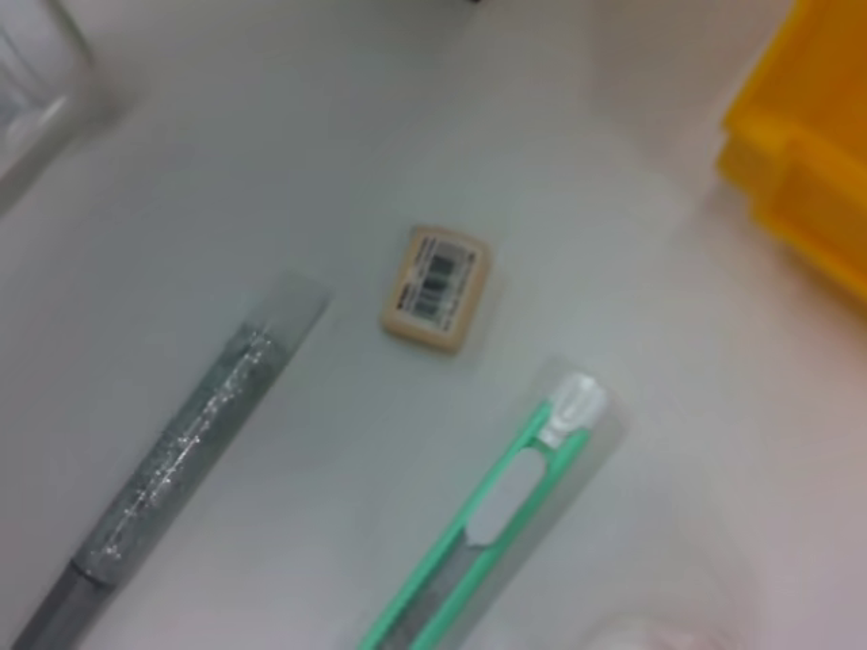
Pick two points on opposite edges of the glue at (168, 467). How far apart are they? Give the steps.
Physical size ~ 1.7 cm
Endpoints: (147, 452), (196, 488)
Size in the image = sqrt((196 - 147)**2 + (488 - 452)**2) = 61 px
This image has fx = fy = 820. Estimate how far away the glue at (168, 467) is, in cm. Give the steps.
Depth = focal length * physical size / size in the image = 820 * 1.7 / 61 = 22.9 cm
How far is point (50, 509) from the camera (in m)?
0.229
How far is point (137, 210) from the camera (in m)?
0.249
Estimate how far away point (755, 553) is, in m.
0.209
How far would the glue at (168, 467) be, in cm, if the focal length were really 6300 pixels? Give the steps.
Depth = focal length * physical size / size in the image = 6300 * 1.7 / 61 = 175.6 cm
